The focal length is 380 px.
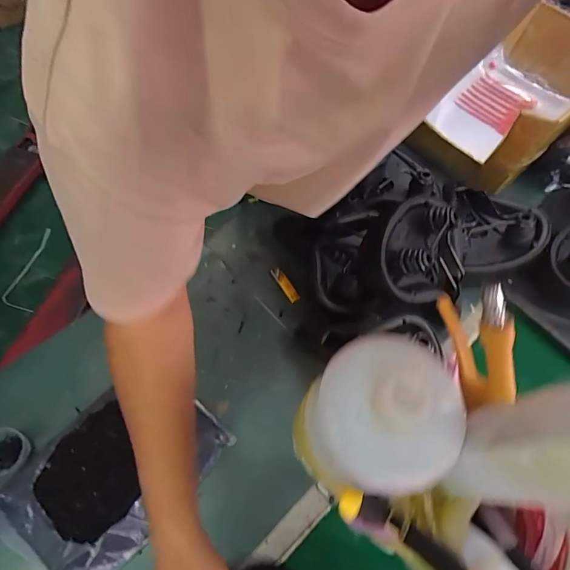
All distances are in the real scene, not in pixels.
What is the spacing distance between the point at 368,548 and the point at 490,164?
803 millimetres

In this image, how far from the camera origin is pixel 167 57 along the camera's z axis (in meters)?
0.19

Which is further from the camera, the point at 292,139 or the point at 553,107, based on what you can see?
the point at 553,107

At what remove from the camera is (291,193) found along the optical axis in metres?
0.36

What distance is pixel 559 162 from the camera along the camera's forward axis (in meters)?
0.89

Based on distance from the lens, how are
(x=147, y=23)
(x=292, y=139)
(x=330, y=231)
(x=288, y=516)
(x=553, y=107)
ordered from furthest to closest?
1. (x=553, y=107)
2. (x=330, y=231)
3. (x=288, y=516)
4. (x=292, y=139)
5. (x=147, y=23)

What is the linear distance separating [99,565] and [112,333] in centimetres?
37.9

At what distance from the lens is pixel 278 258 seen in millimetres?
768

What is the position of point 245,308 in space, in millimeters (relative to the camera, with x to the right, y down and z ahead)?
(-75, 45, 732)

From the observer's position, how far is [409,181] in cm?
81.5

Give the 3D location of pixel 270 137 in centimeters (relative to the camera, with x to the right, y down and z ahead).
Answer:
(-0.9, -9.1, 23.3)

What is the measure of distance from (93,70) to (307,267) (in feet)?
1.94

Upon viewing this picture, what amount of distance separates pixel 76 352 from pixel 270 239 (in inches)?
16.21

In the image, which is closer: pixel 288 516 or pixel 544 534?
pixel 544 534

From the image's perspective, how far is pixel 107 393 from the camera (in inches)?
24.90

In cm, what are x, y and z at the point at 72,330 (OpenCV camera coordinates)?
(-37.5, 8.1, 67.0)

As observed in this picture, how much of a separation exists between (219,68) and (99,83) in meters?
0.06

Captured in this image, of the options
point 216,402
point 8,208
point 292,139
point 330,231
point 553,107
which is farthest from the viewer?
point 8,208

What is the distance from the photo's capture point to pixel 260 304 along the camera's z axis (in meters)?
0.74

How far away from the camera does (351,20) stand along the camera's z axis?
0.541 feet

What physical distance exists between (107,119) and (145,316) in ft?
0.78

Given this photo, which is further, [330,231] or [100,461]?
[330,231]

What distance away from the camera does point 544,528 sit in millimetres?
284
